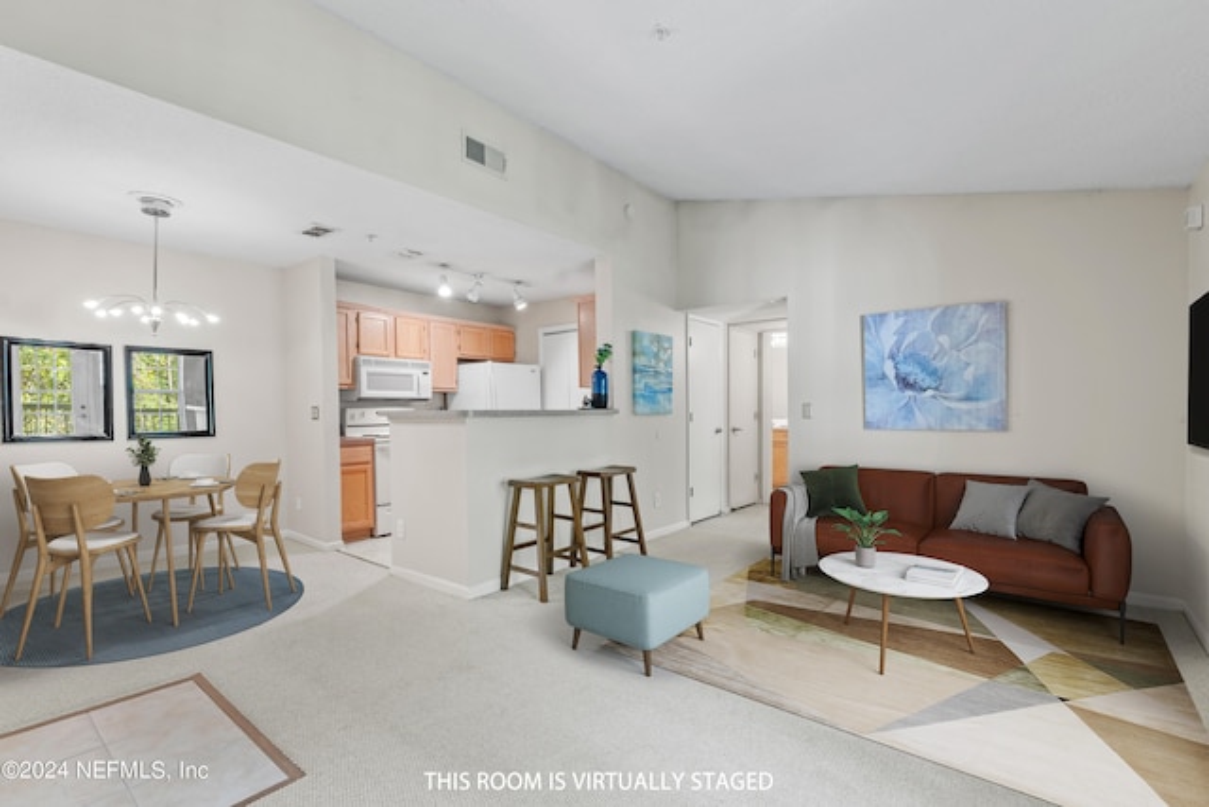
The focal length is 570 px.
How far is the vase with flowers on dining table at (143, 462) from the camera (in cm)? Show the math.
Edge pixels: (135, 439), (150, 484)
Actual size: about 31.0 cm
Size in pixels = sqrt((150 - 135)^2 + (484 - 439)^2) = 47 px
Distance = focal length * actual size / size in pixels = 570 * 31.0 / 47 = 376.0 cm
